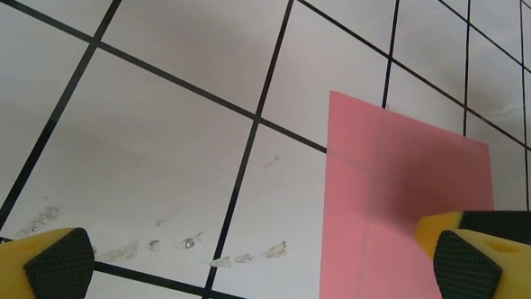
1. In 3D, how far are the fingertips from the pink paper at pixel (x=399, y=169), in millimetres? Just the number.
203
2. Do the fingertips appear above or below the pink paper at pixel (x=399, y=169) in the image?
below
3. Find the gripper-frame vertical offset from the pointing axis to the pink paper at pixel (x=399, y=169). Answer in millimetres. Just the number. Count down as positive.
83
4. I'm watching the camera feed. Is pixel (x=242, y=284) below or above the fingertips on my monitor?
below
